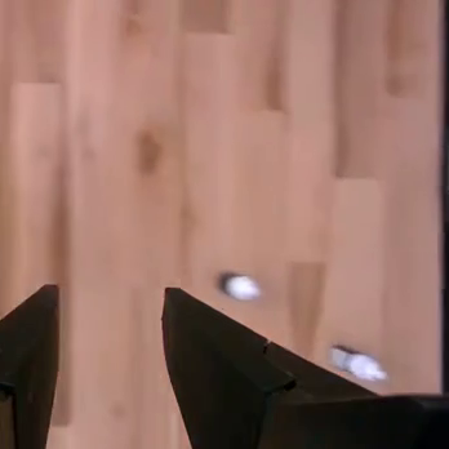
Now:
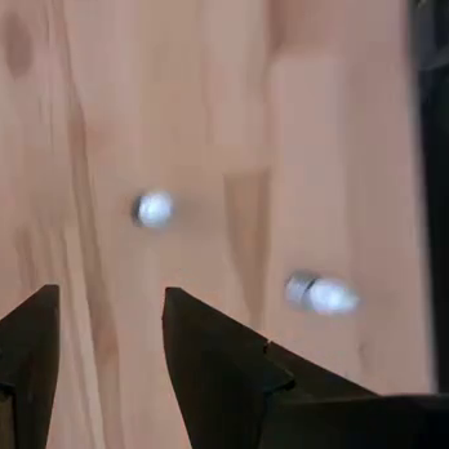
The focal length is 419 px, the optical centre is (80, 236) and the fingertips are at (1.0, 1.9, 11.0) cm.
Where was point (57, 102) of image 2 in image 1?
[173, 196]
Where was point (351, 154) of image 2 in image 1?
[391, 257]
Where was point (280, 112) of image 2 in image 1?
[338, 220]
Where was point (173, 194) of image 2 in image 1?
[250, 272]
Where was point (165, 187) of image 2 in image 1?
[245, 267]
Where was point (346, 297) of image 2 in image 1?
[381, 370]
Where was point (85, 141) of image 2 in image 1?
[190, 227]
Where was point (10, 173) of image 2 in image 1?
[133, 245]
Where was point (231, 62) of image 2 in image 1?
[305, 178]
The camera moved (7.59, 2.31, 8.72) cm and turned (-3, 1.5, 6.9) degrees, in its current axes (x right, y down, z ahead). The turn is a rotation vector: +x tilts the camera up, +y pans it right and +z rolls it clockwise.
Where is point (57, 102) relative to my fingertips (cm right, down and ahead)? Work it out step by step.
In image 1: (173, 196)
Lens distortion: small
Without the rotation = (173, 196) rotated by (3, -1.5, -6.9) degrees = (155, 164)
Disparity in x = 155 - 57 = 98 px
Pixels from centre = 155 - 80 = 75 px
Depth = (focal length * move right - pixels from centre * move ahead) / disparity = (419 * 7.59 - 75 * 8.72) / 98 = (3180.21 - 654) / 98 = 2526.21 / 98 = 25.8 cm
Right of the camera = (x - centre x) * depth / focal length = (57 - 80) * 25.8 / 419 = -1.4 cm
Down from the camera = (y - centre y) * depth / focal length = (102 - 236) * 25.8 / 419 = -8.3 cm
From the fingertips = (right, down, depth) - fingertips = (-1.4, -8.3, 25.8) - (1.0, 1.9, 11.0) = (-2.4, -10.2, 14.8) cm
Between the fingers? no
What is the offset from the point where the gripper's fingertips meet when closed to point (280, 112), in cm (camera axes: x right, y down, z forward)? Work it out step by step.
In image 1: (338, 220)
Lens distortion: small
Without the rotation = (338, 220) rotated by (3, -1.5, -6.9) degrees = (319, 168)
Disparity in y = 168 - 112 = 56 px
Pixels from centre = 168 - 236 = -68 px
Depth = (focal length * move down - pixels from centre * move ahead) / disparity = (419 * 2.31 - (-68) * 8.72) / 56 = (967.89 - (-592.96)) / 56 = 1560.85 / 56 = 27.9 cm
Right of the camera = (x - centre x) * depth / focal length = (280 - 80) * 27.9 / 419 = 13.3 cm
Down from the camera = (y - centre y) * depth / focal length = (112 - 236) * 27.9 / 419 = -8.3 cm
From the fingertips = (right, down, depth) - fingertips = (13.3, -8.3, 27.9) - (1.0, 1.9, 11.0) = (12.3, -10.2, 16.9) cm
Between the fingers? no
